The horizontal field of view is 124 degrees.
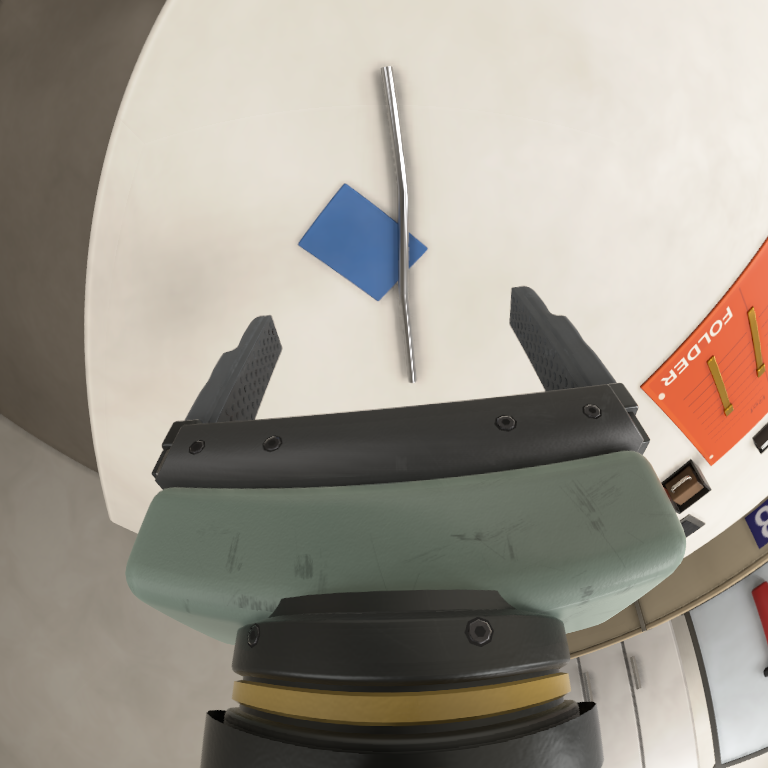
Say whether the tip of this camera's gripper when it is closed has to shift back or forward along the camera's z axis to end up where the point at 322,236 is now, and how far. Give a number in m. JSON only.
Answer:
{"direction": "forward", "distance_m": 0.085}

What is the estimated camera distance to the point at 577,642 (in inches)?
55.95

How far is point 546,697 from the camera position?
0.031 m

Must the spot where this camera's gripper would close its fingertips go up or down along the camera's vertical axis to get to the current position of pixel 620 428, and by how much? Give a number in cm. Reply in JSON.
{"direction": "down", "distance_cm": 4.0}

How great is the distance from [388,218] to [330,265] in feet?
0.189

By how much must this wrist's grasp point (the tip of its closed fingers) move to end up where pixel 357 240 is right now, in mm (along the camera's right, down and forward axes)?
(-23, -76, 88)

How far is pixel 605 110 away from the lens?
173 mm

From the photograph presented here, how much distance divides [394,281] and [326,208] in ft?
0.255

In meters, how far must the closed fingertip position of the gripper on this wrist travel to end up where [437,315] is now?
0.141

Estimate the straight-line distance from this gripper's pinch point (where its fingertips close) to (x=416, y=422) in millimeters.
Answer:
95

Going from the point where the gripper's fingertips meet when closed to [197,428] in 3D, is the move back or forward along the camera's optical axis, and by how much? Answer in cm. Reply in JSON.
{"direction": "back", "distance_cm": 7.9}

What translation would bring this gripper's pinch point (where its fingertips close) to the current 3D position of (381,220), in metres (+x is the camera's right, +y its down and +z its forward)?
(-0.005, -0.088, 0.078)

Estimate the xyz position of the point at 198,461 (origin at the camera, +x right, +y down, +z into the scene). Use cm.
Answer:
(-4.3, 1.8, 7.3)

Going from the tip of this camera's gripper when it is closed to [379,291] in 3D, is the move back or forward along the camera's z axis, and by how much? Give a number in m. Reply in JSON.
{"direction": "forward", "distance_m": 0.115}

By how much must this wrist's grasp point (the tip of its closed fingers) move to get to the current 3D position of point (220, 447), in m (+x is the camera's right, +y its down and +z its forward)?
(-0.042, 0.046, -0.085)

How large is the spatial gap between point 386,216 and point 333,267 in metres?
0.057

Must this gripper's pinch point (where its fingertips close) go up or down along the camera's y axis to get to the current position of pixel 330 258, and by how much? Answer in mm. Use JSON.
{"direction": "up", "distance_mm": 65}

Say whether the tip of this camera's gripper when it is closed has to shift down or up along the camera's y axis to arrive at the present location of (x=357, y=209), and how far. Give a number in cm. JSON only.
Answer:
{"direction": "up", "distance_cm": 9.4}

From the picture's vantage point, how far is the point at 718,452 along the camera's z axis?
447mm

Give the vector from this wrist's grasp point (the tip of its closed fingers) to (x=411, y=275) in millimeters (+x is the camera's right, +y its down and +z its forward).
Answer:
(18, -54, 109)
